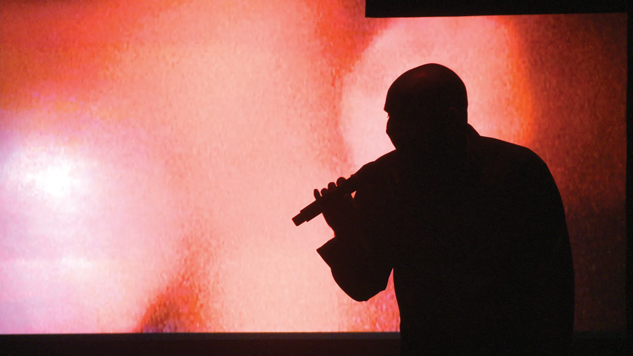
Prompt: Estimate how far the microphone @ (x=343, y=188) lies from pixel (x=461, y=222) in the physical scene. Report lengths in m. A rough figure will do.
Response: 0.29 m

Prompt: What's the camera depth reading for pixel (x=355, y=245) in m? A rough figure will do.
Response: 1.17 m

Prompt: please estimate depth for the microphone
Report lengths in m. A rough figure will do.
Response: 1.16 m

